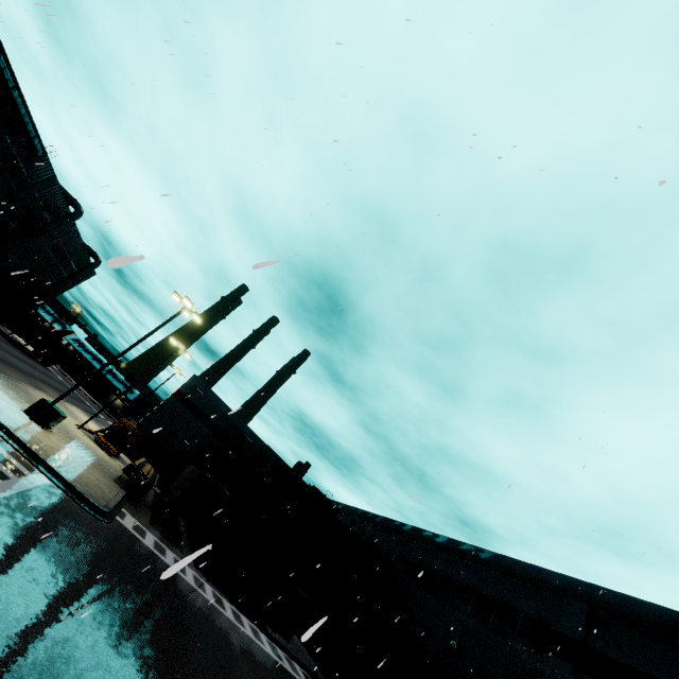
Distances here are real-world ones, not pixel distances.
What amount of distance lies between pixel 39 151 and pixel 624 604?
5351 centimetres

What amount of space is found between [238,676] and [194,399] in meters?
32.7

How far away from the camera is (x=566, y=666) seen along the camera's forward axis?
46.4 ft

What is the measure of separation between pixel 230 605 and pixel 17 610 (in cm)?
1639

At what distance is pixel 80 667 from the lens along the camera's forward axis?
20.6ft

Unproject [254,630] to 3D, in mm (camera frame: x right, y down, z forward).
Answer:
(-4658, 15883, 18516)

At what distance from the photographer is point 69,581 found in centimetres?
837

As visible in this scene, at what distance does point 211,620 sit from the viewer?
47.3ft

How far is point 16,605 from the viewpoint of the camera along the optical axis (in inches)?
249

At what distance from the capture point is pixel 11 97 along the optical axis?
2734cm

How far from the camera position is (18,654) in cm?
547

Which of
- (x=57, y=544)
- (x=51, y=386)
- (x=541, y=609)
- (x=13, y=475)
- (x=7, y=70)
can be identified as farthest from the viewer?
(x=51, y=386)

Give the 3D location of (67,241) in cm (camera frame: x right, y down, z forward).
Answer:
(-3815, -1376, 4759)

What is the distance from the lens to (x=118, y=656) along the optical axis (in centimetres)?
743

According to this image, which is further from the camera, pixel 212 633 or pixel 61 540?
pixel 212 633

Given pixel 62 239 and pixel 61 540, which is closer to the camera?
pixel 61 540

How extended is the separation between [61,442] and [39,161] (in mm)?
32937

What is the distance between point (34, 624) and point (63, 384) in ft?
198

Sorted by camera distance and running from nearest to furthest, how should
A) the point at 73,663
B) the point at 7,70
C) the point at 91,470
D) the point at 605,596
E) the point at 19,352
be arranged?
the point at 73,663, the point at 605,596, the point at 91,470, the point at 7,70, the point at 19,352

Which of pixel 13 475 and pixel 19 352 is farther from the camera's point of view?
pixel 19 352

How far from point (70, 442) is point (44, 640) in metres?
17.8

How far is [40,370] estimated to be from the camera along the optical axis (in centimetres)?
4450

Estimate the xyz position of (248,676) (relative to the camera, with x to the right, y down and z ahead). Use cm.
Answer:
(-331, 1230, 1240)
